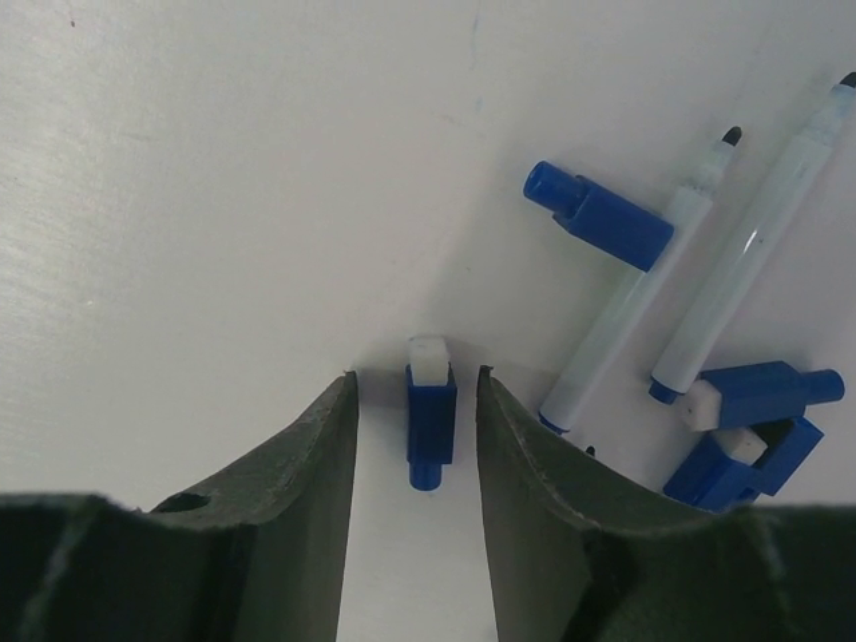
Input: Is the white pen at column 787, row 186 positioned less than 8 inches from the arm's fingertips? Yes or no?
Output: yes
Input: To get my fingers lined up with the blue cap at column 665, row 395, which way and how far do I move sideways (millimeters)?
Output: right 65
